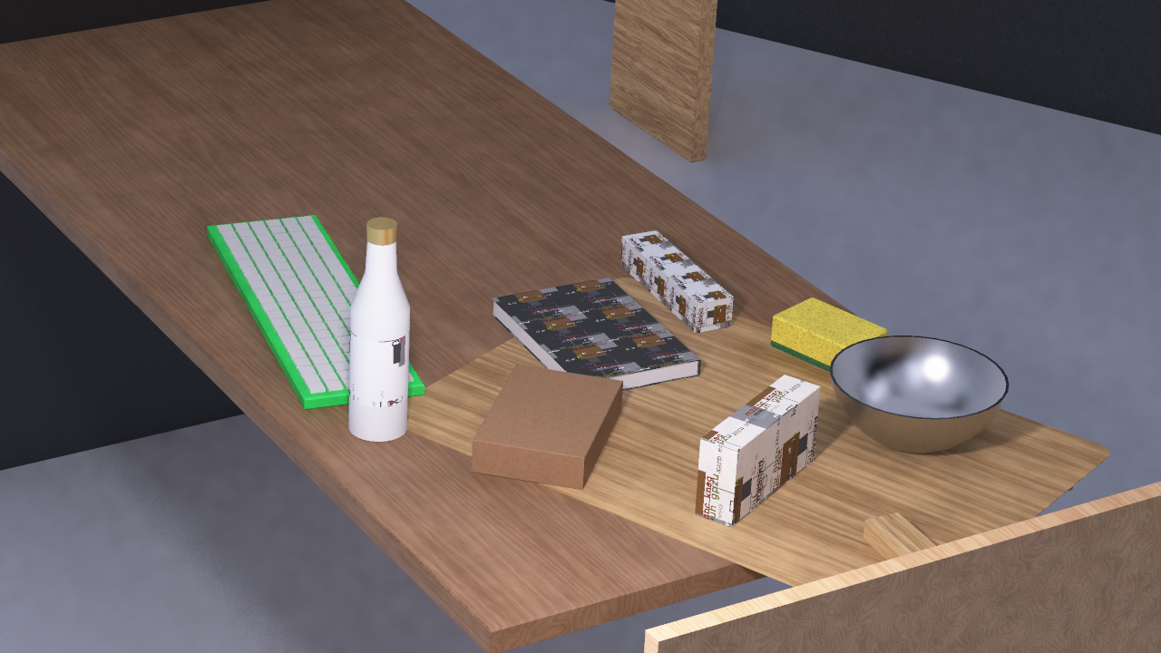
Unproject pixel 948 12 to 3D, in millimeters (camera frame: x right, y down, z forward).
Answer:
(682, -583, 5720)

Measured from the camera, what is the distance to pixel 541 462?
3.07 meters

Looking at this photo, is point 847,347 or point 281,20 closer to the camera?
point 847,347

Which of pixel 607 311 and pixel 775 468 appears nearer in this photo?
pixel 775 468

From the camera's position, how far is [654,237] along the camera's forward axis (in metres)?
3.52

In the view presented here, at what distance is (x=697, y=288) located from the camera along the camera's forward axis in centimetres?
340.6

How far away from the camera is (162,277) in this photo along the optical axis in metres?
3.46

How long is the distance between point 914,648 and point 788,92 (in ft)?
10.07

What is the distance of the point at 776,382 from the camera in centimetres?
311.3

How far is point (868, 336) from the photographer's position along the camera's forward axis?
10.903 ft

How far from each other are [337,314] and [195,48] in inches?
32.43

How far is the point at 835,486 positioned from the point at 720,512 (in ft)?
0.48

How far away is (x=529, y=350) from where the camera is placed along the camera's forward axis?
10.946ft

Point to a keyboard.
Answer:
[297, 301]

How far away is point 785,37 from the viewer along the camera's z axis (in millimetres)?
5910

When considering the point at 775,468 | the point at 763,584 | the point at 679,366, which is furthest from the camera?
the point at 763,584

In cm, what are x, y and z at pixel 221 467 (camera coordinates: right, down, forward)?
(-50.7, 19.9, 436.1)

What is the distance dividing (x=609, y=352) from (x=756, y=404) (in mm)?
279
